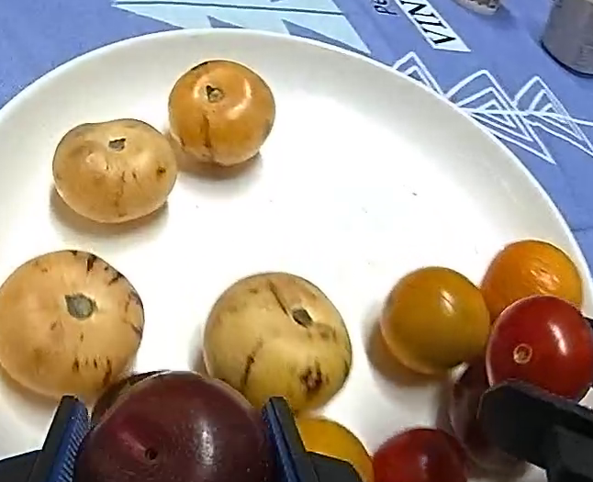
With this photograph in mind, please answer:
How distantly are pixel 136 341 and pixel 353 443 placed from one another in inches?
2.68

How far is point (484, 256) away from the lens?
25.2 centimetres

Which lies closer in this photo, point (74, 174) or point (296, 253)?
point (74, 174)

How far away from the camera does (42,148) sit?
0.659ft

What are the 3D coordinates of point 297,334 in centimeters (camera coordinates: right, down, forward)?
(0.1, 2.6, 15.5)

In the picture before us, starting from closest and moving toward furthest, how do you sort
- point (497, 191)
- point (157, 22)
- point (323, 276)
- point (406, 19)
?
point (323, 276), point (497, 191), point (157, 22), point (406, 19)

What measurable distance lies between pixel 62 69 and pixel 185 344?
124 mm

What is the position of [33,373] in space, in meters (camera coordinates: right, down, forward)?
(-0.070, 0.036, 0.138)

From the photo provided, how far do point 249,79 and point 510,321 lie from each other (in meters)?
0.14

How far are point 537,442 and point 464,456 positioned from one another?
0.171ft

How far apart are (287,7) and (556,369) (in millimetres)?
322

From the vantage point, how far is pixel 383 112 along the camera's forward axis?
279 mm

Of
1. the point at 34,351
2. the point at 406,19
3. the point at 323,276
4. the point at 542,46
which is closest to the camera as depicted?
the point at 34,351

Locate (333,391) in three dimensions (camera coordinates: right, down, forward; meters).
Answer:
(0.011, 0.042, 0.156)

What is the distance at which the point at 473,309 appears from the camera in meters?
0.19

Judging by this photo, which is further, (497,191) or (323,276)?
(497,191)

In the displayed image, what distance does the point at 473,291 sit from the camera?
190 mm

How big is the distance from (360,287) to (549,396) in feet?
0.38

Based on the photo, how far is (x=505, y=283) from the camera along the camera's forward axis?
195 millimetres

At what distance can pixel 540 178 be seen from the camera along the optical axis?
322mm

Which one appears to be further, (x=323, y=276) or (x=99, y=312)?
(x=323, y=276)

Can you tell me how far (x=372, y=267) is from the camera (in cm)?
23.2

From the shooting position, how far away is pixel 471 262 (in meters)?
0.25
